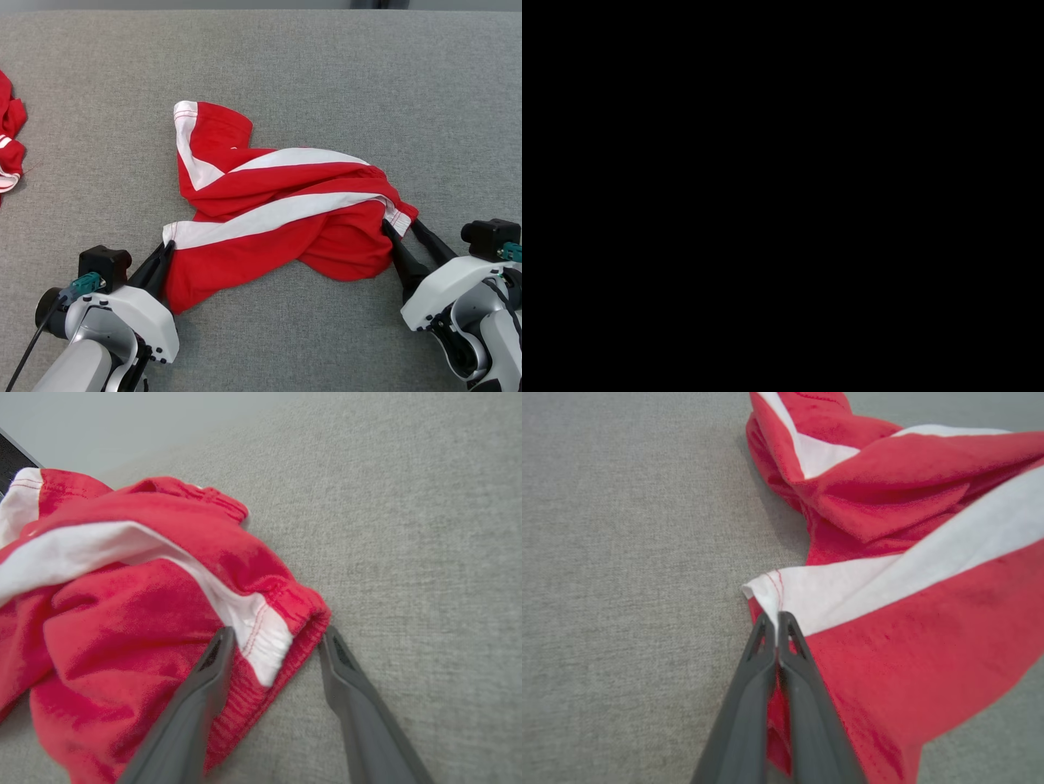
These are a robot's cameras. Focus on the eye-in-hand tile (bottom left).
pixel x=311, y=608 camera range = 90 mm
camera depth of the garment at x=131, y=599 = 90 mm
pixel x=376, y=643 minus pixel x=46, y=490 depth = -138 mm
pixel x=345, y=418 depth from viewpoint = 180 mm
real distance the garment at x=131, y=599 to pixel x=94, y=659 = 26 mm
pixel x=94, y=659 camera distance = 92 mm
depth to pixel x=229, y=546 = 93 mm
